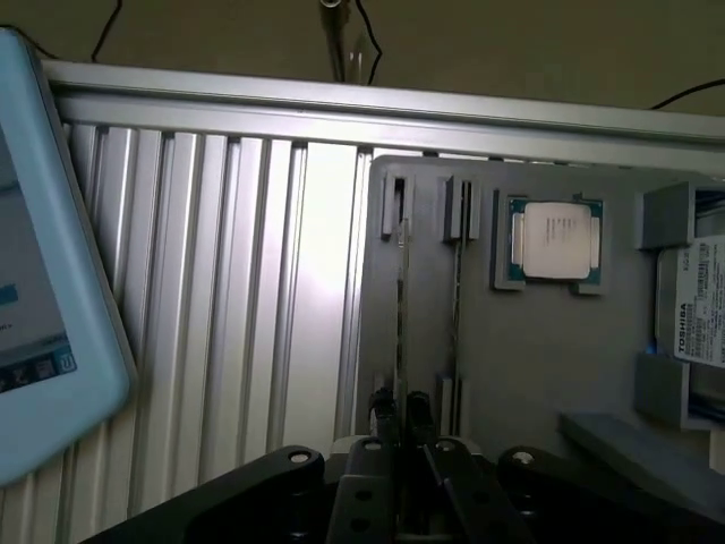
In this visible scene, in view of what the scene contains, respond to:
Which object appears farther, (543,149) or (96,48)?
(96,48)

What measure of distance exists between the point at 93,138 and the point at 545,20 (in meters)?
1.246

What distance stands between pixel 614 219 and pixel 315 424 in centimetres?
21.2

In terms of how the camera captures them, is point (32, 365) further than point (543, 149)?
No

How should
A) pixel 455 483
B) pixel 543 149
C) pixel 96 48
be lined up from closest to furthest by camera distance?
pixel 455 483 < pixel 543 149 < pixel 96 48

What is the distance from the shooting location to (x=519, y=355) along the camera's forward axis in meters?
0.254

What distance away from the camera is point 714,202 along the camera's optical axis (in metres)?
0.216

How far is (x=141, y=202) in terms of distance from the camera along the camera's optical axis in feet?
0.866

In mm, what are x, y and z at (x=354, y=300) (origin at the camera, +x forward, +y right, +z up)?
(266, -5, -14)

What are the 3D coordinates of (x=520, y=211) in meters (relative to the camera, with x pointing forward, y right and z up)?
(0.247, 0.088, 0.037)

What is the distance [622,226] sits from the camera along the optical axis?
0.257 meters

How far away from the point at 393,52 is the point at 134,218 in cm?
105.4

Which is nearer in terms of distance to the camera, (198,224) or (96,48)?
(198,224)

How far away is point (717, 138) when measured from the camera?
0.880 feet

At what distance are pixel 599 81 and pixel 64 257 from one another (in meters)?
1.308

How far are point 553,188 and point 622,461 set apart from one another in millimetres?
147

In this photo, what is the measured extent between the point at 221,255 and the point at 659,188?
0.261m

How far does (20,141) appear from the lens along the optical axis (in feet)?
0.725

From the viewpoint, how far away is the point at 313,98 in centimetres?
26.6

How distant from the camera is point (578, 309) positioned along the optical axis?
255mm

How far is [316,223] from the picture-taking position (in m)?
0.266

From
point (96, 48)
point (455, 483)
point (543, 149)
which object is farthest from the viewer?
point (96, 48)

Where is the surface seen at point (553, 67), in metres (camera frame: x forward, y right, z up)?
(1.150, 0.499, 0.546)
